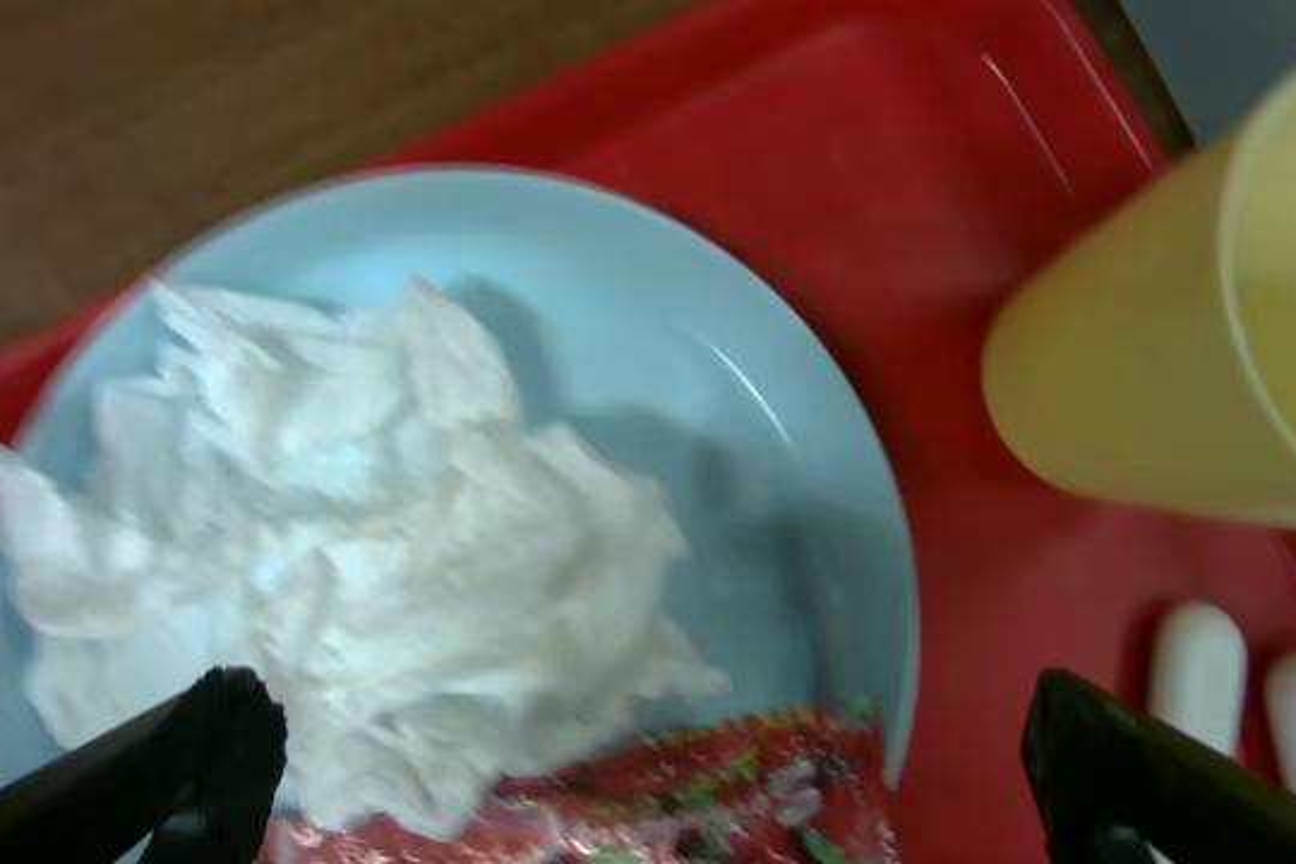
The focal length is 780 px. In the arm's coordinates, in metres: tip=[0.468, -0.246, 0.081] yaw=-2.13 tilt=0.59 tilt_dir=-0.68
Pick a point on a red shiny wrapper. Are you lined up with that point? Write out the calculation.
Red shiny wrapper: pixel (716, 807)
Where the gripper would land: (626, 643)
Error right in the image ~ 0.017 m
Error up in the image ~ -0.029 m
Image right, in the arm's axes = (cos(yaw), sin(yaw)) = (cos(-2.13), sin(-2.13)) = (-0.531, -0.848)
Image up, in the arm's axes = (-sin(yaw), cos(yaw)) = (0.848, -0.531)
Move = error right * image right + error up * image up = 0.017 * (-0.531, -0.848) + (-0.029) * (0.848, -0.531) = (-0.034, 0.001) m
Goal = tip + move = (0.468, -0.246) + (-0.034, 0.001) = (0.434, -0.245) m
Length of the move = sqrt((-0.034)**2 + 0.001**2) = 0.034 m
Lined up (within 0.02 m)? 0.034 >= 0.02, so no
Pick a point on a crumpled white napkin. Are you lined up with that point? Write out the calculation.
Crumpled white napkin: pixel (366, 565)
Where the gripper would land: (626, 643)
Error right in the image ~ -0.052 m
Error up in the image ~ 0.015 m
Image right, in the arm's axes = (cos(yaw), sin(yaw)) = (cos(-2.13), sin(-2.13)) = (-0.531, -0.848)
Image up, in the arm's axes = (-sin(yaw), cos(yaw)) = (0.848, -0.531)
Move = error right * image right + error up * image up = -0.052 * (-0.531, -0.848) + 0.015 * (0.848, -0.531) = (0.040, 0.036) m
Goal = tip + move = (0.468, -0.246) + (0.040, 0.036) = (0.508, -0.210) m
Length of the move = sqrt(0.040**2 + 0.036**2) = 0.054 m
Lined up (within 0.02 m)? 0.054 >= 0.02, so no
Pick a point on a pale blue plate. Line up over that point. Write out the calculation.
Pale blue plate: pixel (750, 433)
Where the gripper would land: (626, 643)
Error right in the image ~ 0.029 m
Error up in the image ~ 0.045 m
Image right, in the arm's axes = (cos(yaw), sin(yaw)) = (cos(-2.13), sin(-2.13)) = (-0.531, -0.848)
Image up, in the arm's axes = (-sin(yaw), cos(yaw)) = (0.848, -0.531)
Move = error right * image right + error up * image up = 0.029 * (-0.531, -0.848) + 0.045 * (0.848, -0.531) = (0.023, -0.048) m
Goal = tip + move = (0.468, -0.246) + (0.023, -0.048) = (0.491, -0.294) m
Length of the move = sqrt(0.023**2 + (-0.048)**2) = 0.053 m
Lined up already (within 0.02 m)? 0.053 >= 0.02, so no
